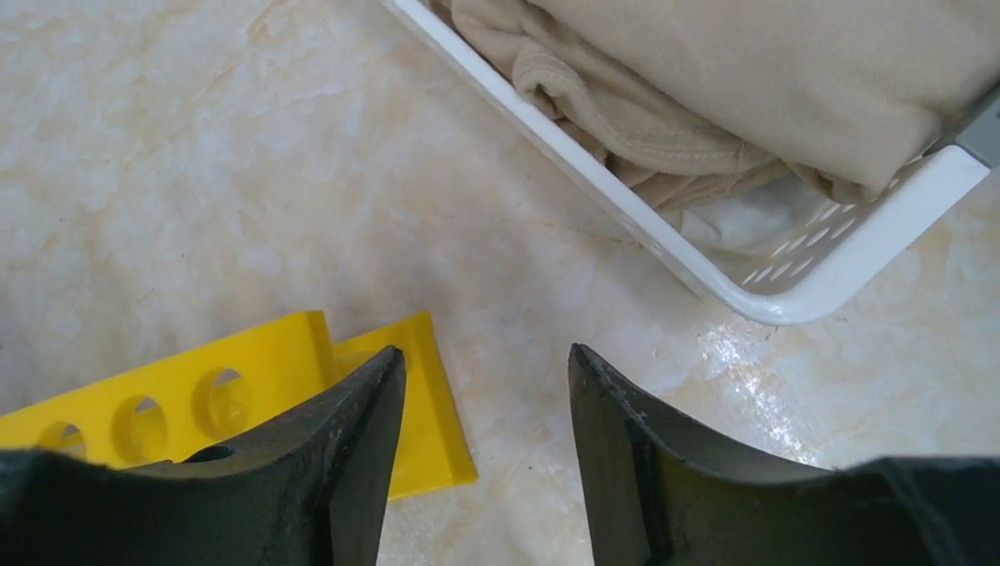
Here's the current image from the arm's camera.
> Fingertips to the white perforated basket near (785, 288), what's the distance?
around 0.082 m
